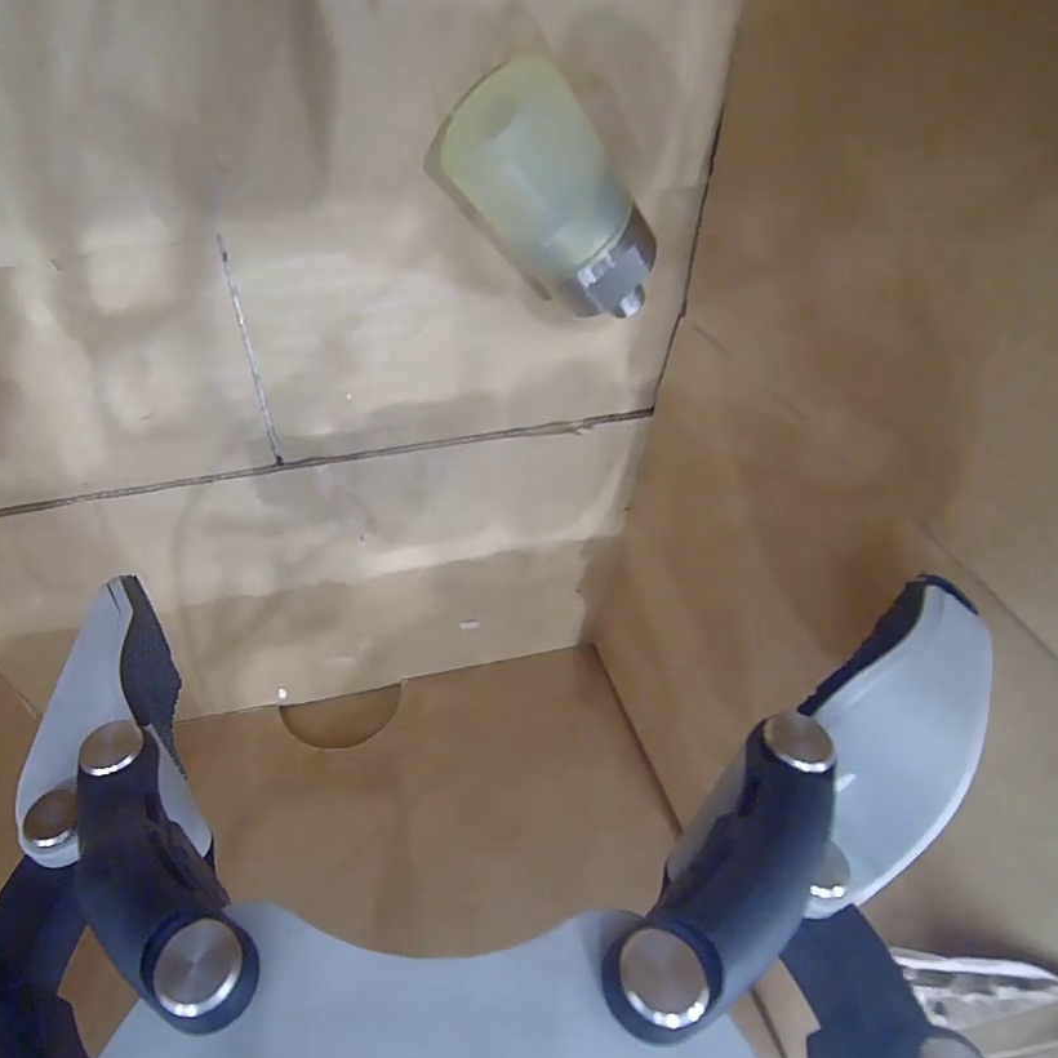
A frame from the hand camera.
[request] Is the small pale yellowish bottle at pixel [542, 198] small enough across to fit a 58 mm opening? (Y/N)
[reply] Y.
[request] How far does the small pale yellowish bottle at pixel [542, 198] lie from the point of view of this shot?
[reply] About 133 mm.
